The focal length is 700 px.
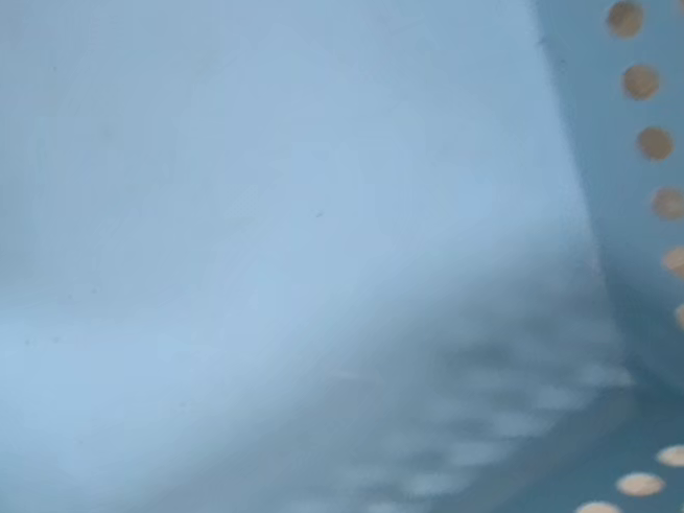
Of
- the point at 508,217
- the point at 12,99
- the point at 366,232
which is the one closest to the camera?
the point at 12,99

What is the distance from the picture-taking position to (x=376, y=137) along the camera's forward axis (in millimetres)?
184

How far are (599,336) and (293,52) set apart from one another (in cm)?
11.1

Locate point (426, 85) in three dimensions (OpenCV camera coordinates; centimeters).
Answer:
(1.7, -3.8, 19.1)

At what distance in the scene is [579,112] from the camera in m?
0.21

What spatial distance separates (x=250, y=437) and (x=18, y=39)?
0.322ft

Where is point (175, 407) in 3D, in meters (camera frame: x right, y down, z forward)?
(-0.036, 0.032, 0.156)

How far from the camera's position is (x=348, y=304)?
0.594ft

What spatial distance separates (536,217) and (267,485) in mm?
95

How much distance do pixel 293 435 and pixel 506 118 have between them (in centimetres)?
9.1

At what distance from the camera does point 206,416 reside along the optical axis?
16.0cm

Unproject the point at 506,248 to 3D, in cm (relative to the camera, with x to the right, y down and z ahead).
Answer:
(3.7, -0.1, 20.6)

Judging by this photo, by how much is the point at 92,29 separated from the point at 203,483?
3.85 inches

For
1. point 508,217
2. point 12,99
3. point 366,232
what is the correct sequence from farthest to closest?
1. point 508,217
2. point 366,232
3. point 12,99

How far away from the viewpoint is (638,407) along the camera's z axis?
0.730 feet

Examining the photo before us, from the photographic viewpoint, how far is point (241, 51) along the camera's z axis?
0.16m

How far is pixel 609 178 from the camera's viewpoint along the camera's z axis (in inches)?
8.28

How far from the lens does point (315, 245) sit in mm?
176

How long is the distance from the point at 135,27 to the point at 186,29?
0.039 ft

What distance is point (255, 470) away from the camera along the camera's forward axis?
167 mm

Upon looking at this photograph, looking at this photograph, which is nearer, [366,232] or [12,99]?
[12,99]
